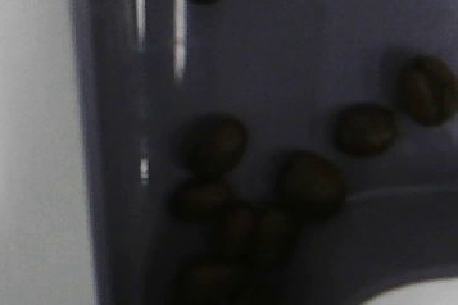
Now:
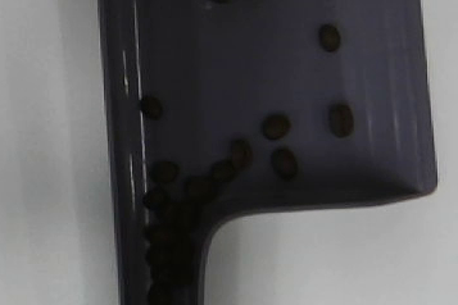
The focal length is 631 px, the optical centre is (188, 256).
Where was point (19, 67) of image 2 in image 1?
out of view
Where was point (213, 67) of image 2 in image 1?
out of view
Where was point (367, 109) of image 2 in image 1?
out of view
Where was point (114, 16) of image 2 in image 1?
out of view
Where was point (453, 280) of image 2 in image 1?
out of view
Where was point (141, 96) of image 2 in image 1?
out of view
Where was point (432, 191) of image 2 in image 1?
out of view
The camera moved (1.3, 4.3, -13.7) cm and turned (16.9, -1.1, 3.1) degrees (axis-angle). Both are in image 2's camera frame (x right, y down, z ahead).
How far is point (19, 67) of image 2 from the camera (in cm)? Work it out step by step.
In image 1: out of view, so can't triangulate
Depth ≈ 20.8 cm
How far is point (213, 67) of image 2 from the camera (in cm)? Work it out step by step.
In image 1: out of view, so can't triangulate
Depth ≈ 21.1 cm
